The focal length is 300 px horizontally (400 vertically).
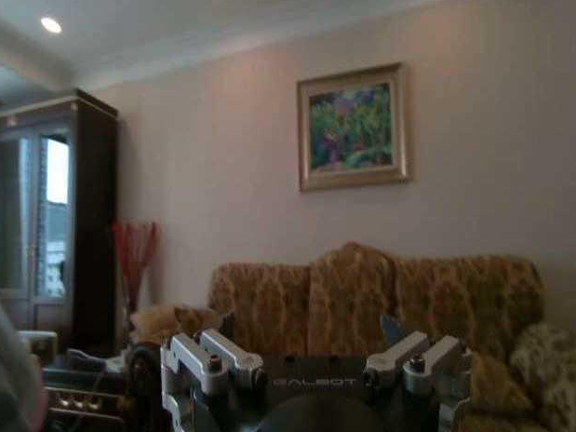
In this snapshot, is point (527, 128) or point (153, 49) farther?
point (153, 49)

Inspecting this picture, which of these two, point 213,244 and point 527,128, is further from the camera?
point 213,244

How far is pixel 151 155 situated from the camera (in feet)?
9.137

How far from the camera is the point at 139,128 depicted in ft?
9.353

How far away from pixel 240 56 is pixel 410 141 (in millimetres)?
1481

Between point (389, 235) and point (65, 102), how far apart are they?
271.5 cm

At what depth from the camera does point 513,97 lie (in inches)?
76.65

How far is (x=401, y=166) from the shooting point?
6.928ft

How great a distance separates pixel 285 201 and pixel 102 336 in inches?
72.85

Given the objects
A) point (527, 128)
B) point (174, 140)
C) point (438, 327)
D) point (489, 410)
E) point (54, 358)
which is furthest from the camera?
point (174, 140)

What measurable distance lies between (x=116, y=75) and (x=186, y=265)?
64.58 inches

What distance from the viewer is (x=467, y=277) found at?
1680mm

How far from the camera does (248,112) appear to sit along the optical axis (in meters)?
2.511

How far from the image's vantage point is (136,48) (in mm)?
2844

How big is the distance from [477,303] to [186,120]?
7.937 feet

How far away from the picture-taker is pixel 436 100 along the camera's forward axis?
209.0 centimetres

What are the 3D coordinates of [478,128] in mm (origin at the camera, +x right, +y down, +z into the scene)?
(1262, -432, 1993)

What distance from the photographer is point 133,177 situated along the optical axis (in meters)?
2.827

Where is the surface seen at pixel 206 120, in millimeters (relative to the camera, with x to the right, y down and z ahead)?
(-710, -619, 2630)

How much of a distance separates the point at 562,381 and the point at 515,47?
1602 millimetres

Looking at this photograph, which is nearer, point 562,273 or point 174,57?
point 562,273

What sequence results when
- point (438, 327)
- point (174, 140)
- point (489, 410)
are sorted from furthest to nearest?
1. point (174, 140)
2. point (438, 327)
3. point (489, 410)

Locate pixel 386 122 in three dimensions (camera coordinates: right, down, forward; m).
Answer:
(0.704, -0.502, 2.166)
